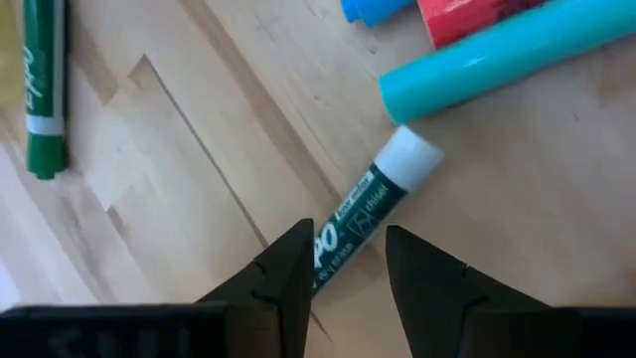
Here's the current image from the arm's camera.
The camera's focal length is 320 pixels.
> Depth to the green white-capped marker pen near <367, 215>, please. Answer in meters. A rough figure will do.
0.12 m
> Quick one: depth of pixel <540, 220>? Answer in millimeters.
108 mm
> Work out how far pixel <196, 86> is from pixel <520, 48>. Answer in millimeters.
133 mm
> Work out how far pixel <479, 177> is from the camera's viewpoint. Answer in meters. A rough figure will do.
0.11 m
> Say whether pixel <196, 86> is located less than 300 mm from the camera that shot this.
yes
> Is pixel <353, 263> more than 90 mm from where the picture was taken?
yes
